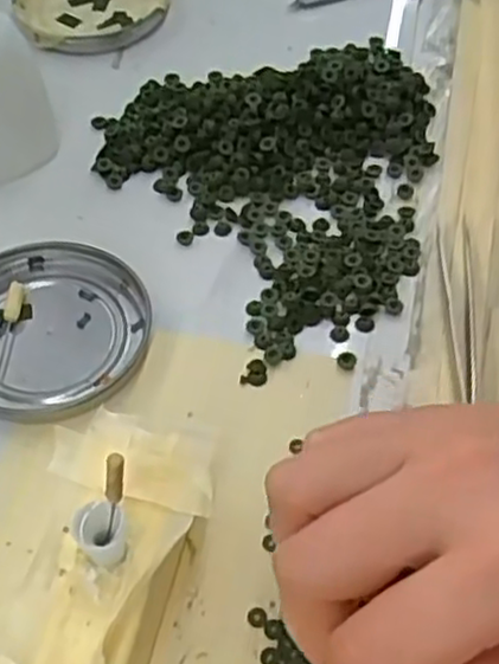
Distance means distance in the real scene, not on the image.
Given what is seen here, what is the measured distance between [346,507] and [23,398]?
142mm

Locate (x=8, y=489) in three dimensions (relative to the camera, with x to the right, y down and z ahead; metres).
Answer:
(-0.082, 0.054, 0.268)

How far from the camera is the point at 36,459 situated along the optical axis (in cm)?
27.5

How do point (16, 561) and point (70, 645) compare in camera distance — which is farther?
point (16, 561)

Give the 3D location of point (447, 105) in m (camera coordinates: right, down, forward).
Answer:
(0.089, -0.101, 0.378)

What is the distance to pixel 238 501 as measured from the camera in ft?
0.874

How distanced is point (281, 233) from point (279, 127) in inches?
2.16

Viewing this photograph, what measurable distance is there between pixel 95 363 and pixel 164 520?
3.50 inches

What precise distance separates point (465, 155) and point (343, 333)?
0.350 feet

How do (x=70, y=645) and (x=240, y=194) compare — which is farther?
(x=240, y=194)

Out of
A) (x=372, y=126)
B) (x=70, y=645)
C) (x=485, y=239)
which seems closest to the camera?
(x=70, y=645)

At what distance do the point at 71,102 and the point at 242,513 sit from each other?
0.225m

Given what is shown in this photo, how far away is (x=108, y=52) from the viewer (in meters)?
0.420

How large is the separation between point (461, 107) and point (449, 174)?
0.042m

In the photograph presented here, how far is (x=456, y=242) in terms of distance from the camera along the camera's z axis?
1.081ft

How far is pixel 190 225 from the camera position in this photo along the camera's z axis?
0.340 m

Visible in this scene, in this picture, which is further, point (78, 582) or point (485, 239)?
point (485, 239)

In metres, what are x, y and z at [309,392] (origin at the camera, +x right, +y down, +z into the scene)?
(0.022, 0.022, 0.294)

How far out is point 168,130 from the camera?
1.200 feet

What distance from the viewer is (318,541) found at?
7.57 inches

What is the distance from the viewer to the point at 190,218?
1.123 feet

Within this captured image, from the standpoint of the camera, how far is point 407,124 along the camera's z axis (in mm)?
372

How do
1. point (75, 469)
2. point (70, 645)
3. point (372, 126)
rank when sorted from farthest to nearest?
point (372, 126) → point (75, 469) → point (70, 645)
